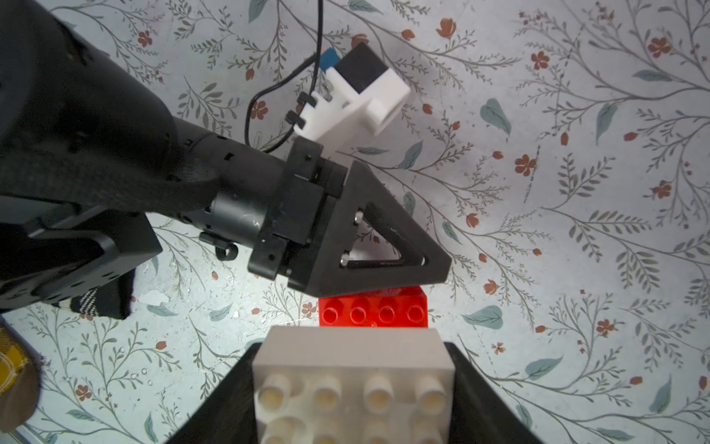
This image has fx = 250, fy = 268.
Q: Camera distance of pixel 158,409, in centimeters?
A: 24.2 cm.
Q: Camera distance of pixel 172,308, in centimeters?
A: 23.8 cm.
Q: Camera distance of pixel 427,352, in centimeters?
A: 7.5 cm.
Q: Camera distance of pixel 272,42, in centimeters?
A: 22.4 cm.
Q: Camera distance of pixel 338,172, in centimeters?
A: 13.5 cm.
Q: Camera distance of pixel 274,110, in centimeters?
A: 22.5 cm.
